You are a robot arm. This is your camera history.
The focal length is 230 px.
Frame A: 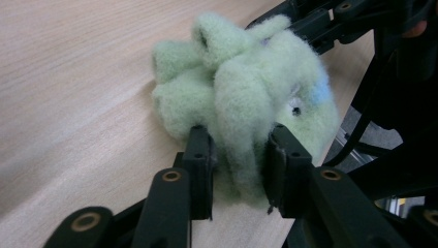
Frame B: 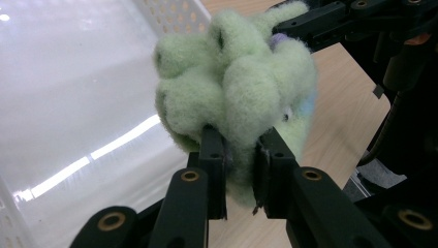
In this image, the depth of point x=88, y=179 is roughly 19 centimeters.
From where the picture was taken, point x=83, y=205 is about 18 centimeters away.
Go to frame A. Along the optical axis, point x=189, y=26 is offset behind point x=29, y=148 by 6 centimeters.
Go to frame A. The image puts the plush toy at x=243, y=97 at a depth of 9 centimeters.
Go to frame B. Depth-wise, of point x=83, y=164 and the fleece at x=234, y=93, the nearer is the fleece at x=234, y=93.
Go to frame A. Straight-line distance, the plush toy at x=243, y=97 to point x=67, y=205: 8 centimeters.
